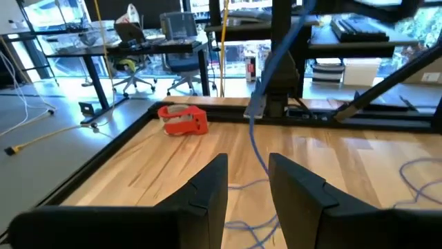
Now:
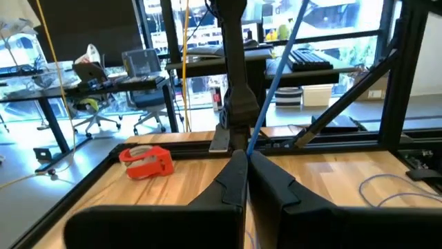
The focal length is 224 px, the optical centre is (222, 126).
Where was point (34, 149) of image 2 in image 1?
[80, 103]
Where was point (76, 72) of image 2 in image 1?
[117, 32]
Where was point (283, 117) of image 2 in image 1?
[319, 93]
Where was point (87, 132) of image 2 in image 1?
[124, 92]
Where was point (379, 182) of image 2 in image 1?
[425, 165]
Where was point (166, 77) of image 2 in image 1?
[203, 42]
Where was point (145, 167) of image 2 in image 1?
[181, 125]
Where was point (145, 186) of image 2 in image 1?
[180, 142]
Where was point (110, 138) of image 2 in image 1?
[145, 99]
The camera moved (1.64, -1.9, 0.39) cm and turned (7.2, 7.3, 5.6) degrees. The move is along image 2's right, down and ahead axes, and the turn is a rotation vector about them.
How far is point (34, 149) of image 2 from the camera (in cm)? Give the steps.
Same point in image 1: (80, 103)
Lens distortion: small
Without the rotation = (80, 103) rotated by (-7.2, -7.3, -5.6) degrees = (36, 147)
Parallax in x = 36 - 34 = 2 px, too small to triangulate
Estimated depth ≈ 257.6 cm
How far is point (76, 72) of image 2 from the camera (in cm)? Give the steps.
Same point in image 1: (117, 32)
Lens distortion: small
Without the rotation = (117, 32) rotated by (-7.2, -7.3, -5.6) degrees = (77, 70)
Parallax in y = 70 - 72 = -2 px, too small to triangulate
Estimated depth ≈ 209.7 cm
